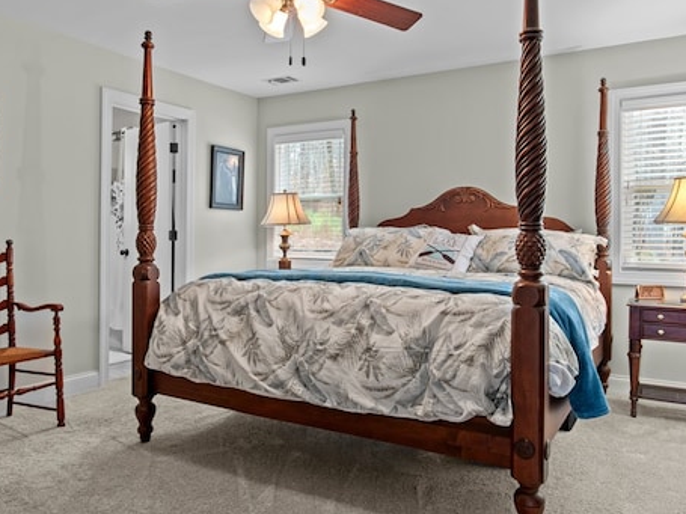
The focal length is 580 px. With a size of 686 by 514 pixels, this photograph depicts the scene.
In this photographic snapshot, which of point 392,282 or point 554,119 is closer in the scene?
point 392,282

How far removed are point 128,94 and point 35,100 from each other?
0.72 metres

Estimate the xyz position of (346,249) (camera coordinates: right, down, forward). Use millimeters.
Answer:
(25, -60, 4427)

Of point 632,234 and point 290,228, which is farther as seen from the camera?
point 290,228

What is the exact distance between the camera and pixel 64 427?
3.32 metres

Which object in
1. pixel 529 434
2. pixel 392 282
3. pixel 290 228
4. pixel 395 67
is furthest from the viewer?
pixel 290 228

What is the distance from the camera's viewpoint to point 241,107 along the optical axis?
550 centimetres

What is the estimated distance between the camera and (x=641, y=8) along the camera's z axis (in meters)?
3.35

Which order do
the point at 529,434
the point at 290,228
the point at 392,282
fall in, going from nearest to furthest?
the point at 529,434 < the point at 392,282 < the point at 290,228

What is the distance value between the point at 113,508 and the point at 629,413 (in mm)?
2885

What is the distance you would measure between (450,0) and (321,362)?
220 centimetres

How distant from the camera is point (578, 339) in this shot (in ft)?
7.51

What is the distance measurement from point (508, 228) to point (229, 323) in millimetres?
2386

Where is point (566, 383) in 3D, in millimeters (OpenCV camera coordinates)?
(815, 461, 2120)

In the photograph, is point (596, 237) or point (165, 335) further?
point (596, 237)

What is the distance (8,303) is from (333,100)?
3113 millimetres

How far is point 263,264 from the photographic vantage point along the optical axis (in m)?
5.69

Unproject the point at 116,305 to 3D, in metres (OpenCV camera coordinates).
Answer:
(-2.16, 0.46, 5.61)

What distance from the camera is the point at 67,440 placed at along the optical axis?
3109 millimetres

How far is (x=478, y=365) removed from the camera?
213cm

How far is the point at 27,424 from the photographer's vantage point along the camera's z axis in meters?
3.41

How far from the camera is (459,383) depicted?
2156 mm

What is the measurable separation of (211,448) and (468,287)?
5.13ft
